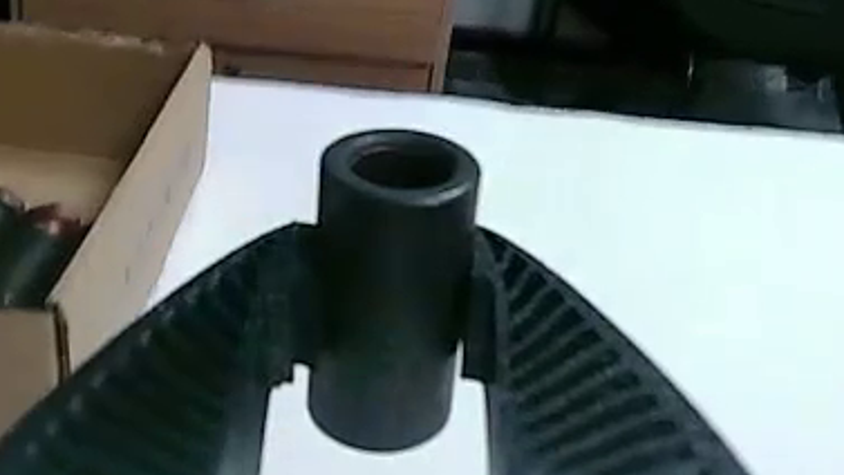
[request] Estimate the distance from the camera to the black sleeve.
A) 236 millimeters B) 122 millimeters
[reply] B
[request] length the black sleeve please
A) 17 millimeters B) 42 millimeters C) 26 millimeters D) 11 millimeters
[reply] B
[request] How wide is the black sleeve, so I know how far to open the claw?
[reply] 19 millimeters
